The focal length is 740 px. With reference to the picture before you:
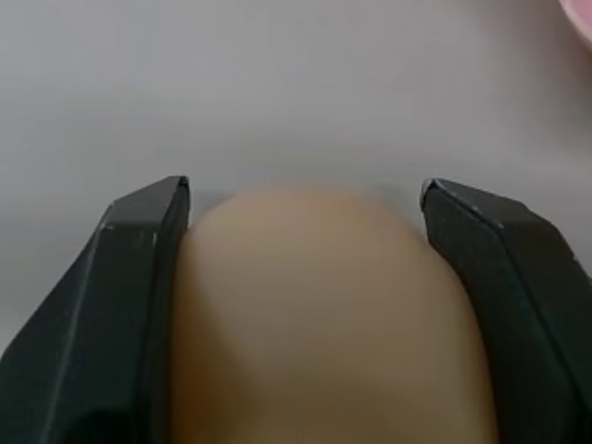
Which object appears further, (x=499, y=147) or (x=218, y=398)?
(x=499, y=147)

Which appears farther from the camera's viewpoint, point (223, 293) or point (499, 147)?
point (499, 147)

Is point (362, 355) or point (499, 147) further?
point (499, 147)

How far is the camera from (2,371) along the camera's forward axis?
6.5cm

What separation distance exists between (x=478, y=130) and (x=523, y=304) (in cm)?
4.6

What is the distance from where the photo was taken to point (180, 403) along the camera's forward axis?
0.250ft

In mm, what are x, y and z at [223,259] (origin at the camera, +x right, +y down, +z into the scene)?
(-8, 4, 79)

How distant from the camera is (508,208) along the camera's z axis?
0.291 feet

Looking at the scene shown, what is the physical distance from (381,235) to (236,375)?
2.3cm

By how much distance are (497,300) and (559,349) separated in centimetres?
1.0

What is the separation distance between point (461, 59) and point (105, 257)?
6.8 centimetres

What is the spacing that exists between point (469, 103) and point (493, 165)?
0.011 m

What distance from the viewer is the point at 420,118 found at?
111 millimetres

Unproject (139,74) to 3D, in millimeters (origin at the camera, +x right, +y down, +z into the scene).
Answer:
(-24, -23, 112)

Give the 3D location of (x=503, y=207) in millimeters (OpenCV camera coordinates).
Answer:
(24, -2, 90)

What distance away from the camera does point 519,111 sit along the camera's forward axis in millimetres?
114

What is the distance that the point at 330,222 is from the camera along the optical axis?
83 millimetres

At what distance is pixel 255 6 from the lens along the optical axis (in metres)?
0.115

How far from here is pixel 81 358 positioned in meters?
0.063

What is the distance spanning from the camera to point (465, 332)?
0.258ft
